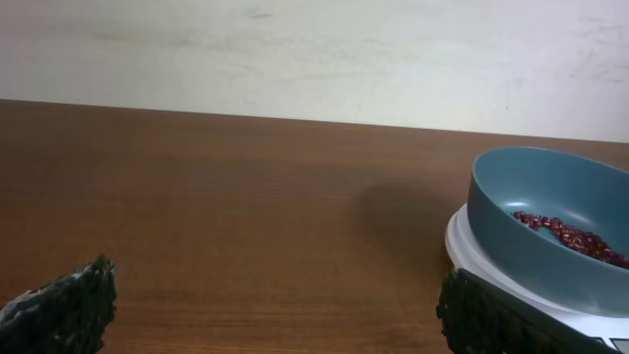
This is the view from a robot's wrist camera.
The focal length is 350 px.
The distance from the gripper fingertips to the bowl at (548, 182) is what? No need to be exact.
37 centimetres
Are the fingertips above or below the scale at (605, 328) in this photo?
above
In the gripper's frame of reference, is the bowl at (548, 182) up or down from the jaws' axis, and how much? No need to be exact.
10 centimetres down
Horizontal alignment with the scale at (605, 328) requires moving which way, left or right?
right
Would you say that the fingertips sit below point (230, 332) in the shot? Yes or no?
no
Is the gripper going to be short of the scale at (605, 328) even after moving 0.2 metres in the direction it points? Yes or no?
no
